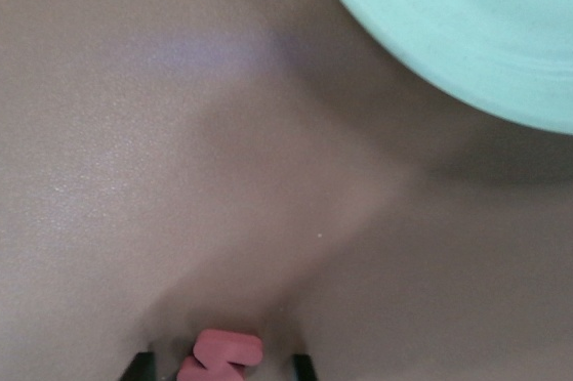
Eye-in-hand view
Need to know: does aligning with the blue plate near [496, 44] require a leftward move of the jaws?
no
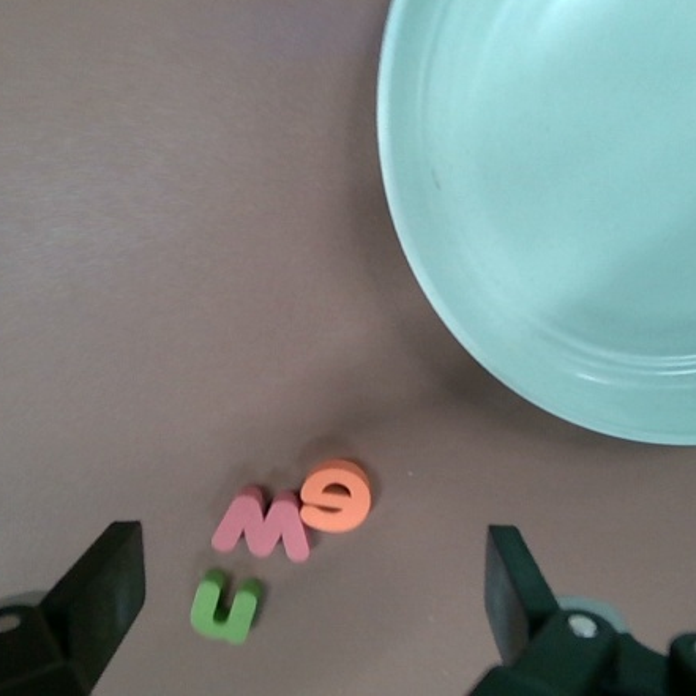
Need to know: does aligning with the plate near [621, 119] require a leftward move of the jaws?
no
